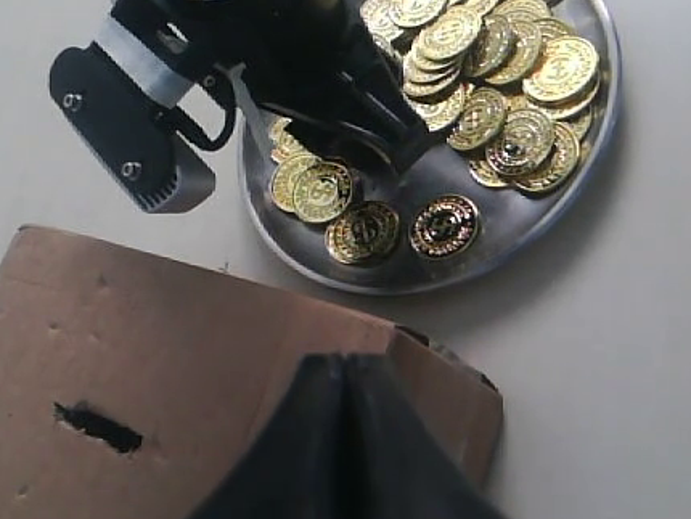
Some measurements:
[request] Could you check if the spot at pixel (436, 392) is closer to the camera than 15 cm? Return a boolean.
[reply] False
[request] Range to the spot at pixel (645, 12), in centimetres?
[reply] Estimated at 36.3 cm.
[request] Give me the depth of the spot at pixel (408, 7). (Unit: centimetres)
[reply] About 41.5 cm.
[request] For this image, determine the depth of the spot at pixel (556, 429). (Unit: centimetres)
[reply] About 32.1 cm.
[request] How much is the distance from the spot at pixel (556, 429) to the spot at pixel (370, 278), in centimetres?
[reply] 10.7 cm
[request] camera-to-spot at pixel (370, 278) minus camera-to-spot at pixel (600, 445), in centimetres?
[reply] Close to 6.2 cm.
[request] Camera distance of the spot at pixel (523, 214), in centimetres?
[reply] About 35.4 cm from the camera.
